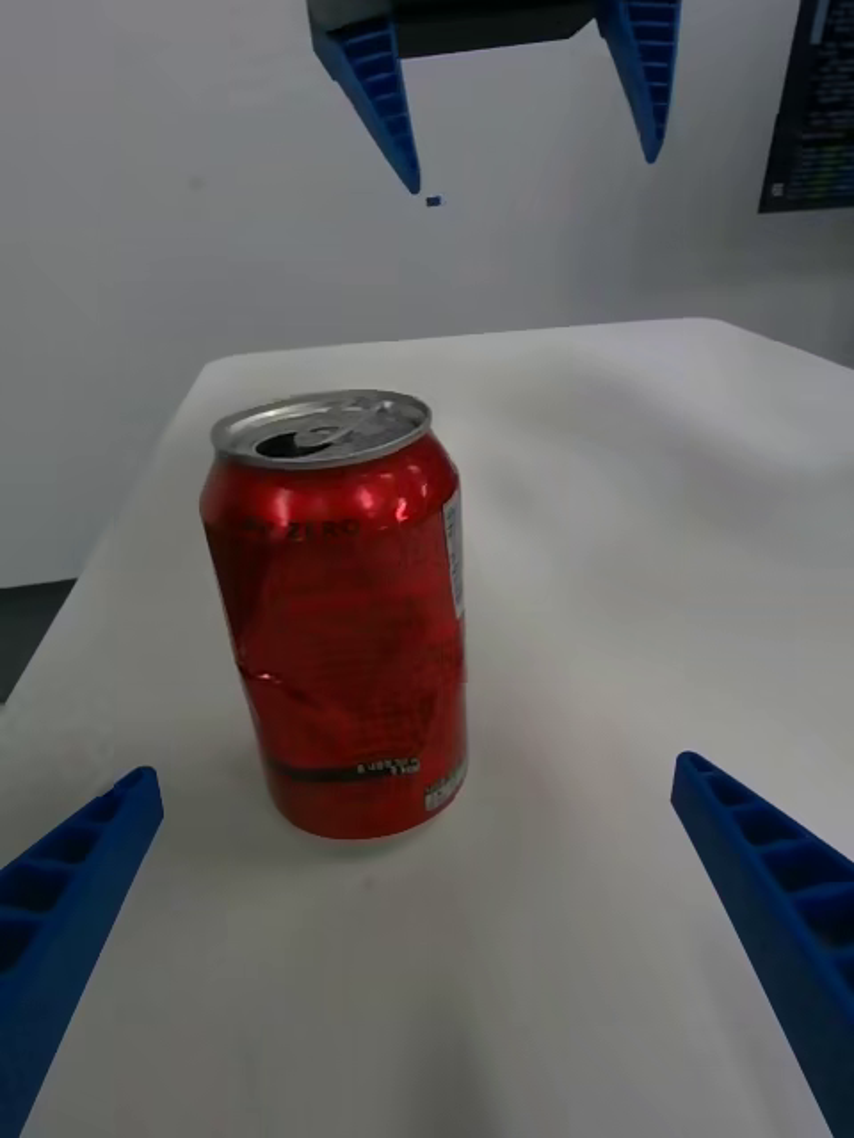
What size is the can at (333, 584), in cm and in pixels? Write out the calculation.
Actual size ≈ 12.5 cm
Edge pixels: (326, 394), (344, 836)
Apparent size = √((344 − 326)² + (836 − 394)²) = 442 px
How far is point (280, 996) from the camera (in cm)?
16.5
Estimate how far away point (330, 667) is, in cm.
17.0
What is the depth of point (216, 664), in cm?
28.9
